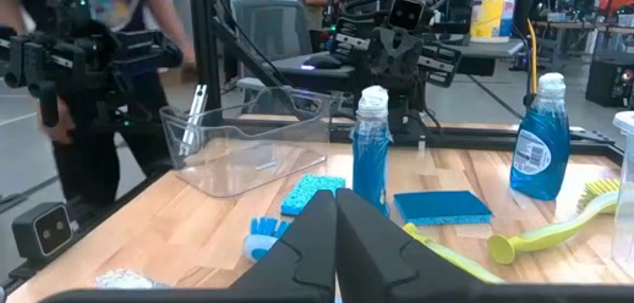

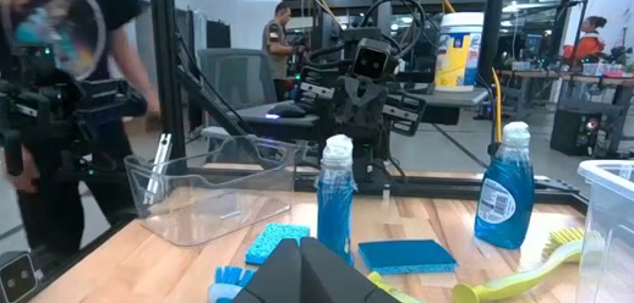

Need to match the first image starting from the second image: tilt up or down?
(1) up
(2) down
2
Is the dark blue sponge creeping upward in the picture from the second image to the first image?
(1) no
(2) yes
2
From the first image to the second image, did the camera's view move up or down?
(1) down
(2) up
2
